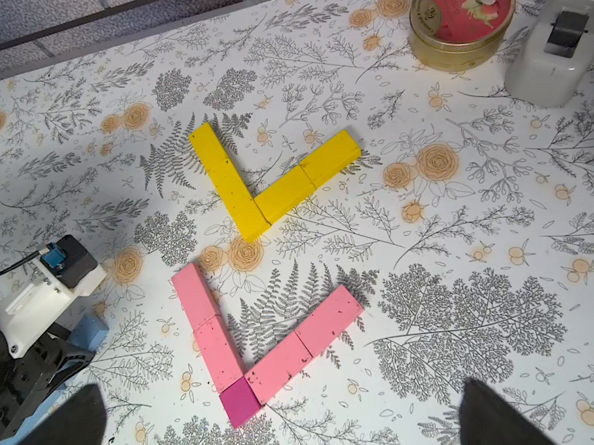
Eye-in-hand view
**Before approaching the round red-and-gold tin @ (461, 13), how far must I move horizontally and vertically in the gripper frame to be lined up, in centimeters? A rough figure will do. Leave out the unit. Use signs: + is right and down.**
(19, -8)

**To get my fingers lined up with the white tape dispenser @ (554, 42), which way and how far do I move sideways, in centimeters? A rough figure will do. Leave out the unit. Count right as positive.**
25

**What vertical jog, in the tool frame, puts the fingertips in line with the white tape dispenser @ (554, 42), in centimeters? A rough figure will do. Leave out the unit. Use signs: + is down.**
-6

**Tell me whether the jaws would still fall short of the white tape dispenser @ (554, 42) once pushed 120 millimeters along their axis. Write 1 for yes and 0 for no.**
1

